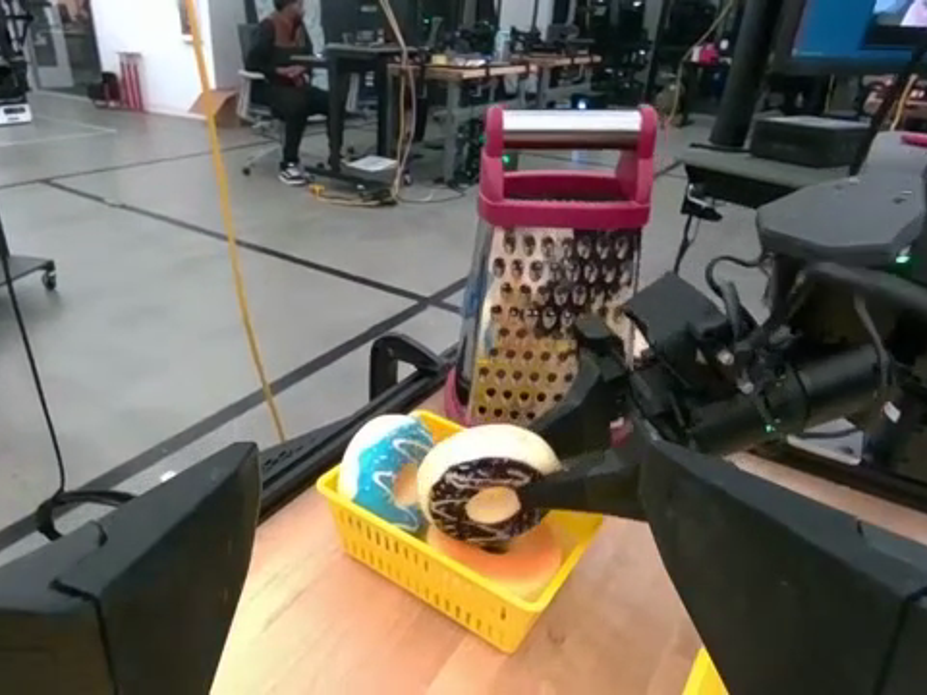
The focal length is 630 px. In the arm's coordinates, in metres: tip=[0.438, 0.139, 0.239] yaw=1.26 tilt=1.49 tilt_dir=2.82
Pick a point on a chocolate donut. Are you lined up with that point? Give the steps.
Chocolate donut: at (481, 491)
Spot straight below the gripper: below the picture
Error right in the picture ≈ 0.044 m
Error up in the picture ≈ 0.189 m
Picture right, in the arm's axes = (cos(yaw), sin(yaw)) = (cos(1.26), sin(1.26)) = (0.306, 0.952)
Picture up, in the arm's axes = (-sin(yaw), cos(yaw)) = (-0.952, 0.306)
Move = error right · picture right + error up · picture up = 0.044 · (0.306, 0.952) + 0.189 · (-0.952, 0.306) = (-0.166, 0.100) m
Target = tip + move = (0.438, 0.139) + (-0.166, 0.100) = (0.272, 0.239) m
Length of the move = √((-0.166)² + 0.100²) = 0.194 m
Lined up (within 0.02 m)? 0.194 ≥ 0.02, so no
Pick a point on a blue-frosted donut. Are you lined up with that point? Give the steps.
Blue-frosted donut: at (391, 473)
Spot straight below the gripper: below the picture
Error right in the picture ≈ -0.004 m
Error up in the picture ≈ 0.225 m
Picture right, in the arm's axes = (cos(yaw), sin(yaw)) = (cos(1.26), sin(1.26)) = (0.306, 0.952)
Picture up, in the arm's axes = (-sin(yaw), cos(yaw)) = (-0.952, 0.306)
Move = error right · picture right + error up · picture up = -0.004 · (0.306, 0.952) + 0.225 · (-0.952, 0.306) = (-0.215, 0.065) m
Target = tip + move = (0.438, 0.139) + (-0.215, 0.065) = (0.223, 0.204) m
Length of the move = √((-0.215)² + 0.065²) = 0.225 m
Lined up (within 0.02 m)? 0.225 ≥ 0.02, so no
